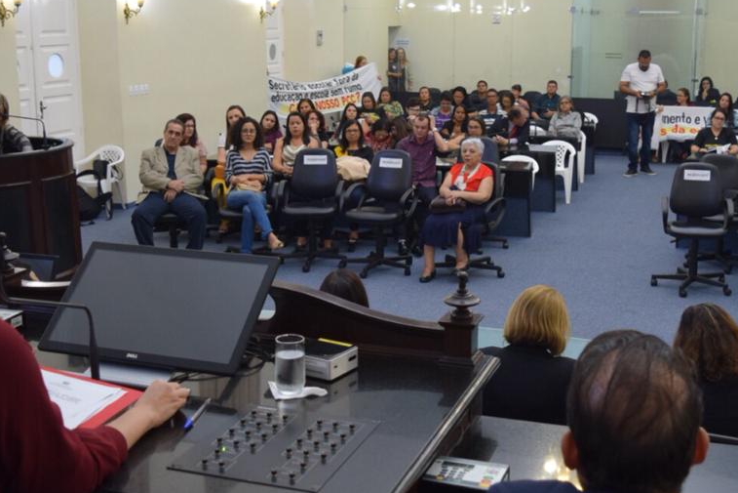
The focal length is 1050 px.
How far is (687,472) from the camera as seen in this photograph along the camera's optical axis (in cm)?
142

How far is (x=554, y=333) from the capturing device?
3.39 metres

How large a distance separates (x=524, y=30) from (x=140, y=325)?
13.6 meters

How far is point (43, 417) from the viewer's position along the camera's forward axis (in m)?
1.86

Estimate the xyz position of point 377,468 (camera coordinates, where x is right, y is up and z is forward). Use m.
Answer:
(0.02, -0.42, 2.00)

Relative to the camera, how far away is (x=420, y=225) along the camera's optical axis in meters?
8.77

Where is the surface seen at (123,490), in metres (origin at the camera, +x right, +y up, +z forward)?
(-0.45, -0.45, 1.95)

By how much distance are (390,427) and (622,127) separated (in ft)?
43.7

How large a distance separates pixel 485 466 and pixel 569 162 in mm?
9014

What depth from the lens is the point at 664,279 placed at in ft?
25.4

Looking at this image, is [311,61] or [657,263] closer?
[657,263]

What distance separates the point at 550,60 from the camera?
15.5 m

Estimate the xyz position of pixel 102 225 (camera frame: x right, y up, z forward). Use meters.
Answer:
(-2.45, 0.19, 9.77)

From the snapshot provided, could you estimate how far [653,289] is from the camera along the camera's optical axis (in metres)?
7.51

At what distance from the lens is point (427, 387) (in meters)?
2.43

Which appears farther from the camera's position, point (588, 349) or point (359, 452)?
point (359, 452)

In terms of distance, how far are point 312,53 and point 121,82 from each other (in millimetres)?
4416

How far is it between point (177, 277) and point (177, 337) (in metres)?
0.15

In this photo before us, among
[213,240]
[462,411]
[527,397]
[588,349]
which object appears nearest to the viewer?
[588,349]

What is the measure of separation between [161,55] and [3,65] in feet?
7.67

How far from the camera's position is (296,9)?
14.1 metres

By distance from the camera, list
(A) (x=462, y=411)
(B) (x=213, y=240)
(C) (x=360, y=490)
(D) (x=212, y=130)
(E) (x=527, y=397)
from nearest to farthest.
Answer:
(C) (x=360, y=490) → (A) (x=462, y=411) → (E) (x=527, y=397) → (B) (x=213, y=240) → (D) (x=212, y=130)

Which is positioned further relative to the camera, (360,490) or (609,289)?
(609,289)
